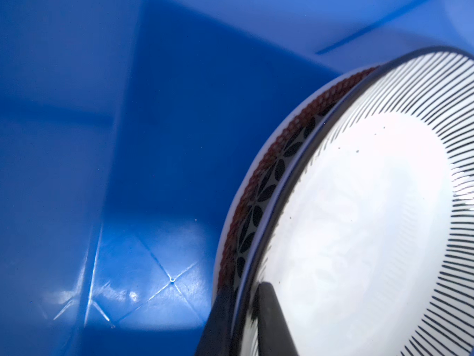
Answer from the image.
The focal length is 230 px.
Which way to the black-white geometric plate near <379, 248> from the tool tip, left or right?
Confirmed: right.
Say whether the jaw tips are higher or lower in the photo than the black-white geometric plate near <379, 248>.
The jaw tips are lower in the photo.
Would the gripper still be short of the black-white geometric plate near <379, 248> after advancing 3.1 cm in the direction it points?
Yes
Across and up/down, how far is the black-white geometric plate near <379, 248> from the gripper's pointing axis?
Go 8.8 cm to the right and 2.1 cm down.
